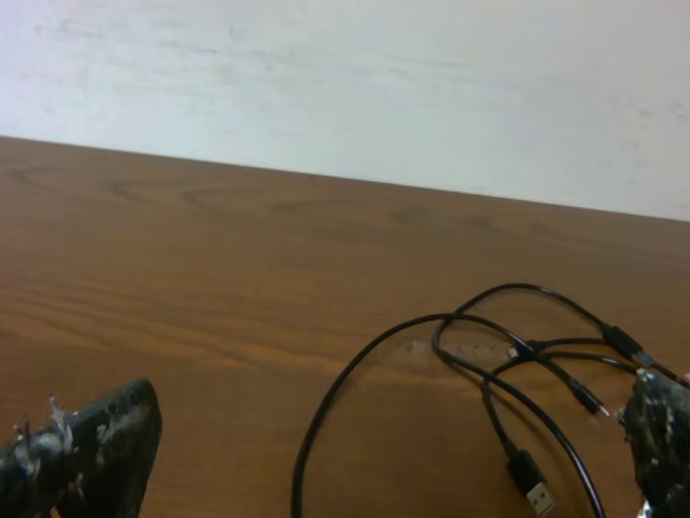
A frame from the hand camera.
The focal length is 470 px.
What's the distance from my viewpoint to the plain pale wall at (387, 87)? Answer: It's about 53 cm away.
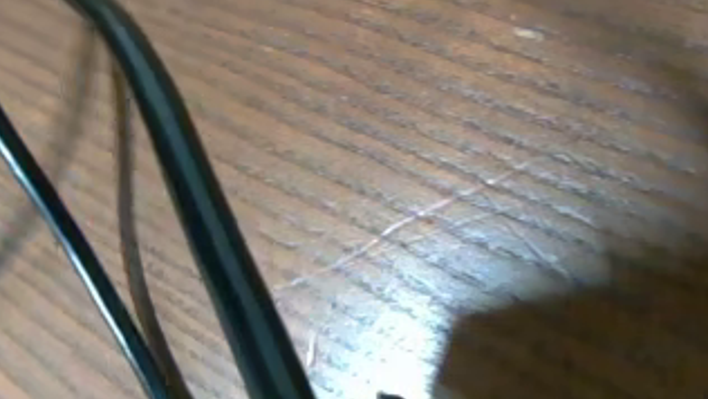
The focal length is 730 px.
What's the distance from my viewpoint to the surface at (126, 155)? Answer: It's about 14 cm away.
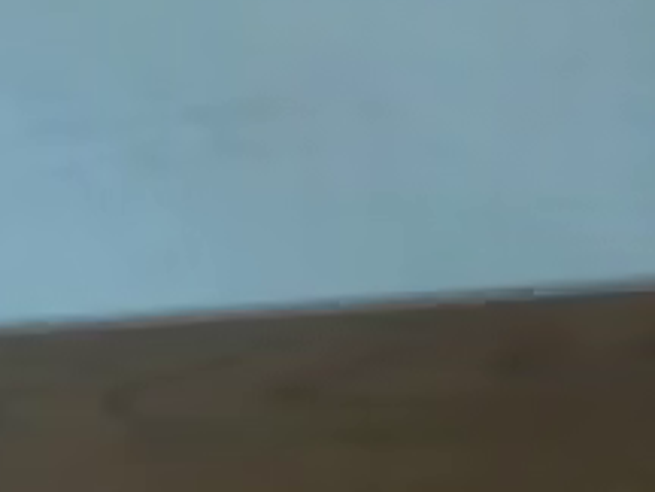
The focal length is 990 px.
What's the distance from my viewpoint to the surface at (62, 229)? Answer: It's about 68 cm away.
